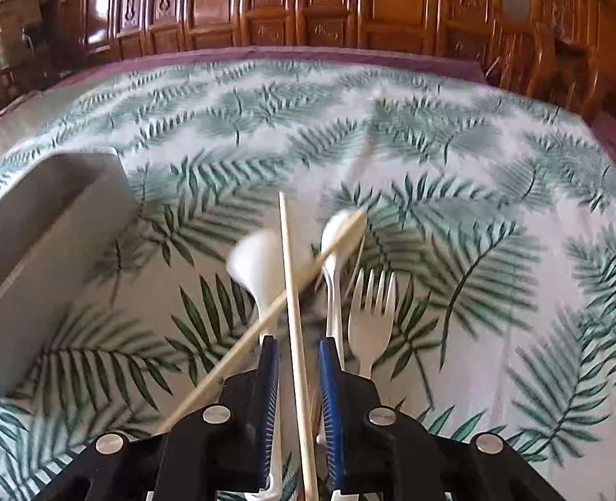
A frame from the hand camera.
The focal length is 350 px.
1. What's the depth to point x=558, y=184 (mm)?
293 mm
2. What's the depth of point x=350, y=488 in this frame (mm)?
65 mm
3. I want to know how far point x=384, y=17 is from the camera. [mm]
959 mm
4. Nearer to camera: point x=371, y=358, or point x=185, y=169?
point x=371, y=358
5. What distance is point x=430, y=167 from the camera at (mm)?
304 mm
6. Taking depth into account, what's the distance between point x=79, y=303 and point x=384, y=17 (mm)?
1187 mm
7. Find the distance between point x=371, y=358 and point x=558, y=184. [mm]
289 mm
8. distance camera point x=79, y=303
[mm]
207 mm
